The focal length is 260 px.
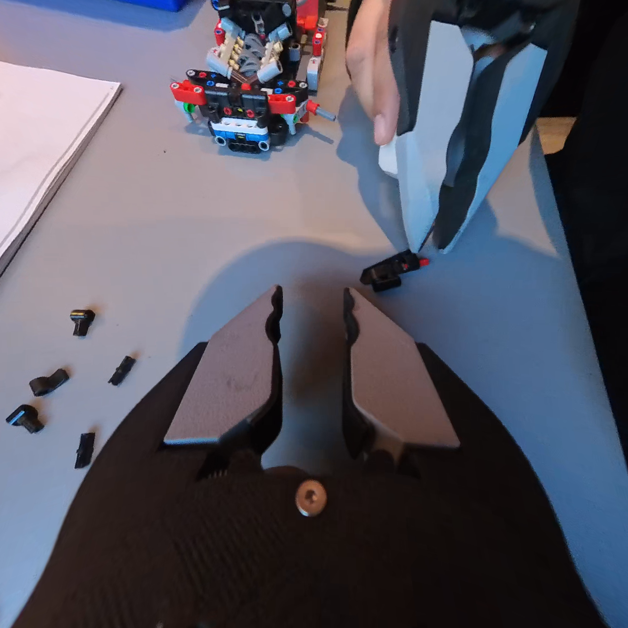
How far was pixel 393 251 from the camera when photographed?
177 millimetres

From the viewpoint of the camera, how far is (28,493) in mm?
130

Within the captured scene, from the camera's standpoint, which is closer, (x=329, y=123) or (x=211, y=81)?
(x=211, y=81)

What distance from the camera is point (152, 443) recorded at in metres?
0.063

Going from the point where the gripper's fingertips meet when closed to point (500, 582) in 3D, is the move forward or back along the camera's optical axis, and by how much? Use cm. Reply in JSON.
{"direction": "back", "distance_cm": 11.2}

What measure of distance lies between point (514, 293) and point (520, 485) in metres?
0.151

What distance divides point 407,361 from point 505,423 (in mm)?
105

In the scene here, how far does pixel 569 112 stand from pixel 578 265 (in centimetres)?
17.4

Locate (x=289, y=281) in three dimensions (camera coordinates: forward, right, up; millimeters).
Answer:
(169, -16, 21)

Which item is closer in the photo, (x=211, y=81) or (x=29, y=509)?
(x=29, y=509)

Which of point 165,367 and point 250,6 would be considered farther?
point 250,6

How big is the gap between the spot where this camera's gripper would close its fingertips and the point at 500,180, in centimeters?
16.9

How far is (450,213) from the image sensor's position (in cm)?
16.1

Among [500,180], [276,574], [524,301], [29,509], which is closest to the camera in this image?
[276,574]

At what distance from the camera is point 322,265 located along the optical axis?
0.173 m

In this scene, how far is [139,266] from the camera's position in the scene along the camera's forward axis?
6.70 inches

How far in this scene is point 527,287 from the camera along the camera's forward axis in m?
0.170

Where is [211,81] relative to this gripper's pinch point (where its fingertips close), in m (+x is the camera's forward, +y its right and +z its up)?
(0.032, -0.071, 0.147)

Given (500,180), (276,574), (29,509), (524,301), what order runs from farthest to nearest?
(500,180), (524,301), (29,509), (276,574)

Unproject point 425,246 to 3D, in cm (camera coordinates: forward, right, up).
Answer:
(17.8, 7.5, 4.6)

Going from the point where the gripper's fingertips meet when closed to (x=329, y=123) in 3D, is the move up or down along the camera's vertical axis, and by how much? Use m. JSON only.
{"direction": "up", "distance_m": 0.138}

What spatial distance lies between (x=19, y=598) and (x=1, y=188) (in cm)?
23.8

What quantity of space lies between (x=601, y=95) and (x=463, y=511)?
0.258 m

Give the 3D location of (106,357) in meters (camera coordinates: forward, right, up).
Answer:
(0.152, -0.120, -0.025)

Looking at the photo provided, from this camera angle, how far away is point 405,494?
0.165 ft

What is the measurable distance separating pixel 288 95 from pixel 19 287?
0.698ft

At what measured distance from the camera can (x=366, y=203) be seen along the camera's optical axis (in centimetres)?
18.9
